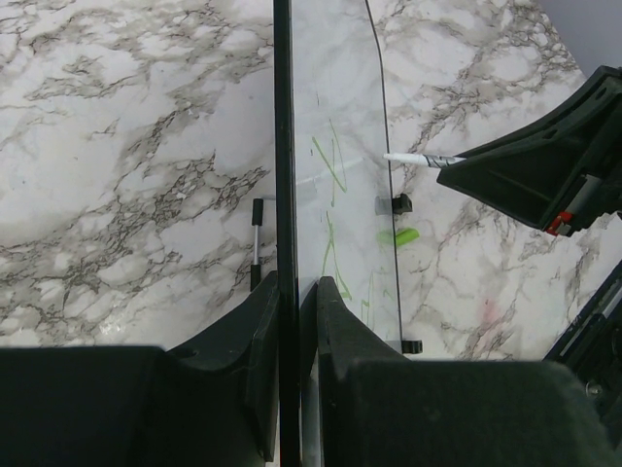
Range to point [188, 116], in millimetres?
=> 373 mm
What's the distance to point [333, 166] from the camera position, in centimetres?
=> 18 cm
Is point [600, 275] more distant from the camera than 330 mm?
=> yes
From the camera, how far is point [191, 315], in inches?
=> 13 in
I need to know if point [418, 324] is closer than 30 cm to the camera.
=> no
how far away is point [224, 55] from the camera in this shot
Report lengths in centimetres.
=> 40 cm
